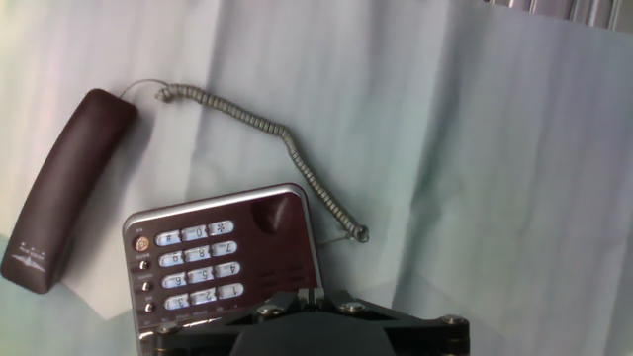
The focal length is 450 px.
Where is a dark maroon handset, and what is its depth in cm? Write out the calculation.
Pixel: (104, 115)
Endpoints: (19, 284), (111, 95)
Span in the image = √((111 - 19)² + (284 - 95)²) = 210 px
Actual span ≈ 18.4 cm
Distance from the camera = focal length · actual span / span in the image = 450 · 18.4 / 210 = 39.4 cm
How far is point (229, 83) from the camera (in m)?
0.42
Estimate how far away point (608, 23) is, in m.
0.42
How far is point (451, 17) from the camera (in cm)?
41.8
